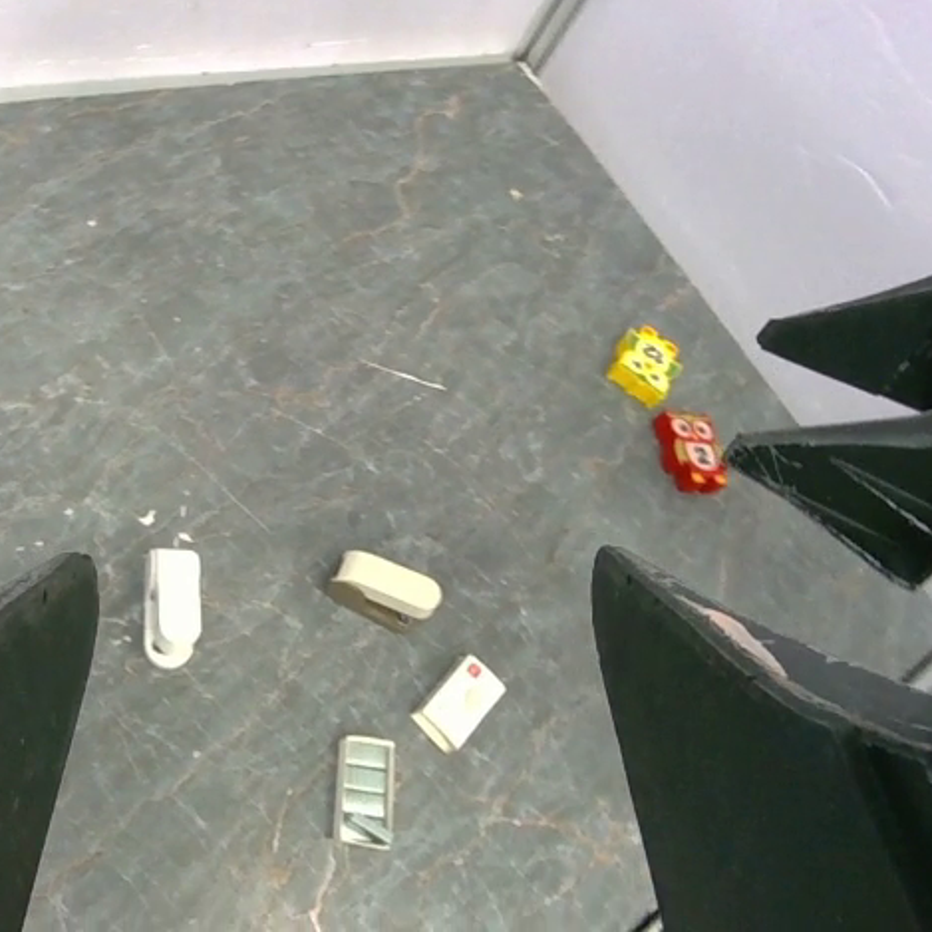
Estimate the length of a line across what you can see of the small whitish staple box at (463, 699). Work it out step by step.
Actual size ≈ 5.7 cm
Edge pixels: (429, 738), (490, 670)
Apparent size = sqrt((490 - 429)^2 + (738 - 670)^2) = 91 px
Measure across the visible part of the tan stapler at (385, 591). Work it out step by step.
Actual size ≈ 6.1 cm
Edge pixels: (338, 567), (429, 613)
Apparent size = sqrt((429 - 338)^2 + (613 - 567)^2) = 102 px
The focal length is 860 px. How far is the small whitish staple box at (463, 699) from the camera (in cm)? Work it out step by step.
Depth = focal length * actual size / apparent size = 860 * 5.7 / 91 = 53.9 cm
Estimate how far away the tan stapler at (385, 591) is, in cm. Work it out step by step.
Depth = focal length * actual size / apparent size = 860 * 6.1 / 102 = 51.4 cm
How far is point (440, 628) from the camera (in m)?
0.560
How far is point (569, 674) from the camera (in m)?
0.579
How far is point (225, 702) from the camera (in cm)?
48.8
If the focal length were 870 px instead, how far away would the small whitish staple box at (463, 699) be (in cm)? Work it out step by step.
Depth = focal length * actual size / apparent size = 870 * 5.7 / 91 = 54.5 cm
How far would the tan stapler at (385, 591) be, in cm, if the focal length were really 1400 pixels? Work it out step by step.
Depth = focal length * actual size / apparent size = 1400 * 6.1 / 102 = 83.7 cm
